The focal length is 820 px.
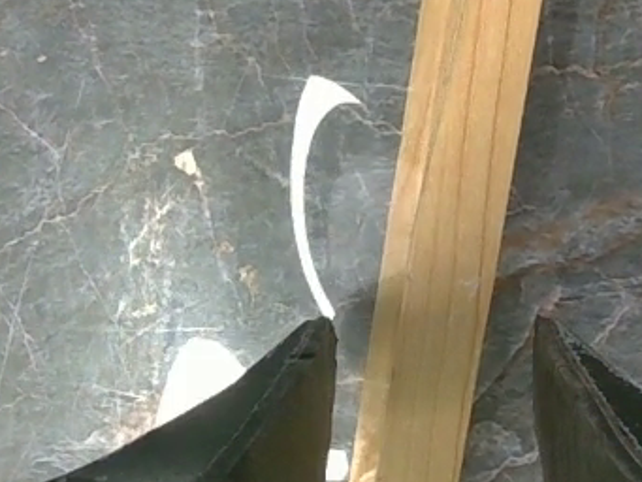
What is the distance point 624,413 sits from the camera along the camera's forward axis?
9.3cm

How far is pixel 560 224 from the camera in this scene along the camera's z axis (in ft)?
0.489

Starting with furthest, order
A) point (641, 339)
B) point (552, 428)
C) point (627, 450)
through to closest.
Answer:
point (641, 339) > point (552, 428) > point (627, 450)

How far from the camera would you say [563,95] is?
146 millimetres

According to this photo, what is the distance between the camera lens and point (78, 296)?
0.568ft

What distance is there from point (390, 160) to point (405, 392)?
0.044m

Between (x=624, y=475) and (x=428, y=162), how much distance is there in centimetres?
8.3

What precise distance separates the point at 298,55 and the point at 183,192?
0.035 meters

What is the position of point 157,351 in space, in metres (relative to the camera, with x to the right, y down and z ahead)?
(-0.032, 0.022, 0.171)

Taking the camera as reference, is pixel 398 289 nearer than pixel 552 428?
No

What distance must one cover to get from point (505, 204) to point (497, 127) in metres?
0.014

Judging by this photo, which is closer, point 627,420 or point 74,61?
point 627,420

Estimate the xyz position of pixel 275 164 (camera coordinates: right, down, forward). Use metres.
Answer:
(-0.008, -0.015, 0.160)

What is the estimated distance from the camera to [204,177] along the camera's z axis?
0.536 feet

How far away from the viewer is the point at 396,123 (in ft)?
0.503

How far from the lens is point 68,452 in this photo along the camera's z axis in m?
0.178

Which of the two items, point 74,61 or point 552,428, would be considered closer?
point 552,428

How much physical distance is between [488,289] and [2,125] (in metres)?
0.101

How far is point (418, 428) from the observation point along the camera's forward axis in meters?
0.154

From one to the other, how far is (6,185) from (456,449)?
104 millimetres

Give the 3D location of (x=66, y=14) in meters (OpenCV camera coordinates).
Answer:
(-0.048, -0.044, 0.165)

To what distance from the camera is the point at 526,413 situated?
15.5 cm

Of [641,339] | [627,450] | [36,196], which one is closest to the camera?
[627,450]
